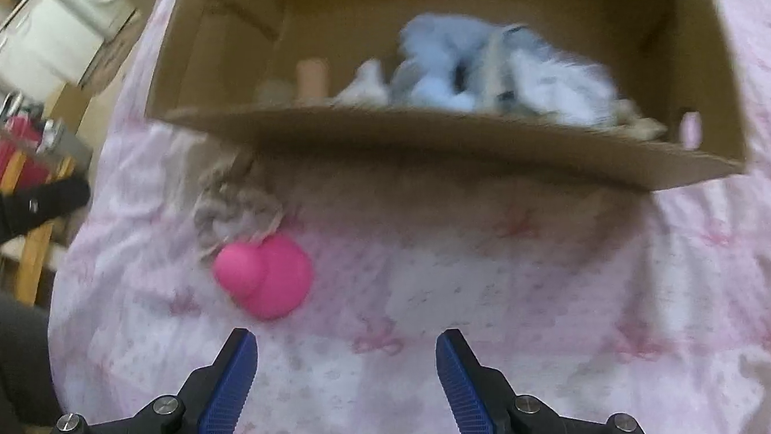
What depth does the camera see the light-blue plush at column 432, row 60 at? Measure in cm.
about 16.7 cm
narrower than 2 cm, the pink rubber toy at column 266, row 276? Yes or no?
no
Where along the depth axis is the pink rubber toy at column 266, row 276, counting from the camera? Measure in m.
about 0.170 m
